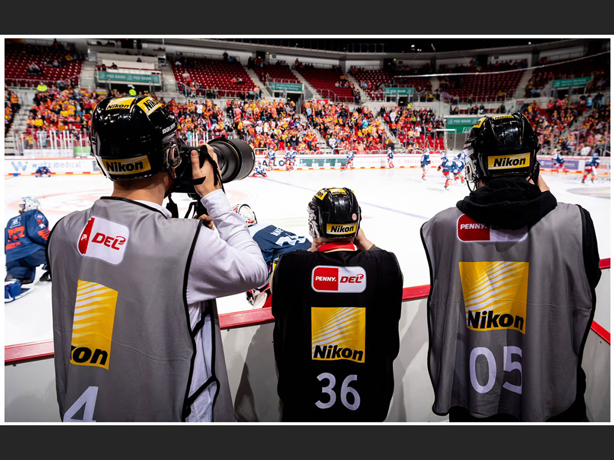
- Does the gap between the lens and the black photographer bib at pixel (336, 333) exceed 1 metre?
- Yes.
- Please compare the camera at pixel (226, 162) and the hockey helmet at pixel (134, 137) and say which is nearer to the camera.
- The hockey helmet.
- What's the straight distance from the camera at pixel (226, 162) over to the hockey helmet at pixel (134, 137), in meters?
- About 0.40 metres.
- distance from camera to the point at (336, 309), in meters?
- About 1.84 metres.
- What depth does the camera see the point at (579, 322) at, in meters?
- About 1.85 metres.
